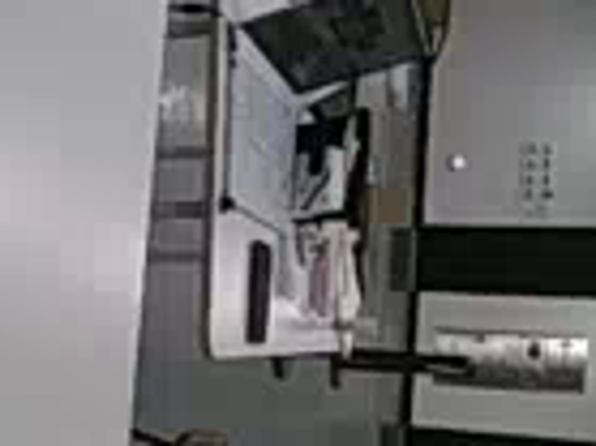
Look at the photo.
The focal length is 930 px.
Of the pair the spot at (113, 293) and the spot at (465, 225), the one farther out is the spot at (465, 225).
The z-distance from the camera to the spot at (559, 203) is 9.70 m.
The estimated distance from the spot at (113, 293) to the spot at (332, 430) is 6.15 m.
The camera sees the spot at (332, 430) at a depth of 6.61 m.
